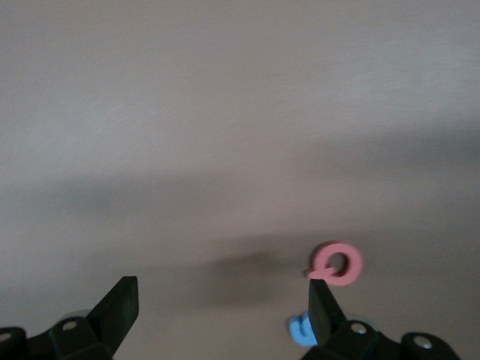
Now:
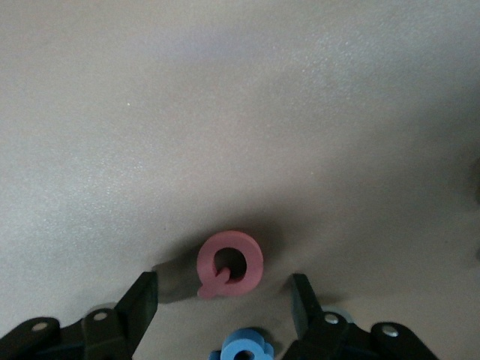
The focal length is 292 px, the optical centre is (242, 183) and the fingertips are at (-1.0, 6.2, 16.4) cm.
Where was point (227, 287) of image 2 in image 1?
[331, 278]
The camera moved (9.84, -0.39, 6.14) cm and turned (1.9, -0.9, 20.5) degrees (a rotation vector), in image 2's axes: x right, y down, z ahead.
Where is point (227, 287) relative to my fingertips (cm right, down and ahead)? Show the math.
In image 1: (331, 278)
Lens distortion: small
Without the rotation = (331, 278) rotated by (-1.9, 0.9, -20.5) degrees = (367, 250)
Parallax in x = 367 − 227 = 140 px
Pixels from centre = 367 − 242 = 125 px
Depth = (focal length × move right − pixels from centre × move ahead) ÷ parallax = (292 × 9.84 − 125 × 6.14) ÷ 140 = (2873.28 − 767.5) ÷ 140 = 2105.78 ÷ 140 = 15.0 cm
Right of the camera = (x − centre x) × depth ÷ focal length = (227 − 242) × 15.0 ÷ 292 = -0.8 cm
Down from the camera = (y − centre y) × depth ÷ focal length = (287 − 183) × 15.0 ÷ 292 = 5.3 cm
Offset = (right, down, depth) − fingertips = (-0.8, 5.3, 15.0) − (-1.0, 6.2, 16.4) = (0.2, -0.9, -1.4) cm
Would closing now pinch that exact spot? yes
